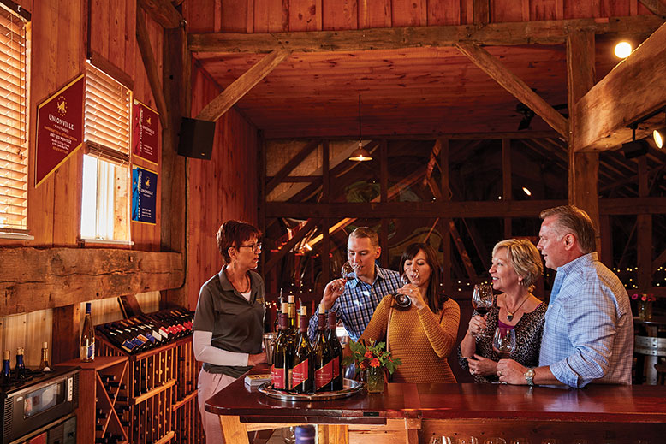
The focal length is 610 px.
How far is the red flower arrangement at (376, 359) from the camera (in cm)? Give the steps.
Opposite edges: (344, 358), (402, 363)
Actual size ≈ 22.7 cm
Size in pixels = √((402 - 344)² + (363 - 358)²) = 58 px
Depth = focal length × actual size / size in pixels = 610 × 22.7 / 58 = 238.7 cm
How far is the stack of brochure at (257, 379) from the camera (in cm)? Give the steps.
Opposite edges: (244, 381), (271, 379)
Actual size ≈ 11.4 cm
Size in pixels = √((271 - 244)² + (381 - 379)²) = 27 px
Depth = focal length × actual size / size in pixels = 610 × 11.4 / 27 = 257.6 cm
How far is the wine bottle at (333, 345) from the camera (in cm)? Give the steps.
Opposite edges: (331, 310), (339, 390)
Actual size ≈ 32.0 cm
Size in pixels = √((339 - 331)² + (390 - 310)²) = 80 px
Depth = focal length × actual size / size in pixels = 610 × 32.0 / 80 = 244.0 cm
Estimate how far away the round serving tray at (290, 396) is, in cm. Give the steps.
Opposite edges: (257, 391), (363, 387)
Actual size ≈ 40.2 cm
Size in pixels = √((363 - 257)² + (391 - 387)²) = 106 px
Depth = focal length × actual size / size in pixels = 610 × 40.2 / 106 = 231.3 cm
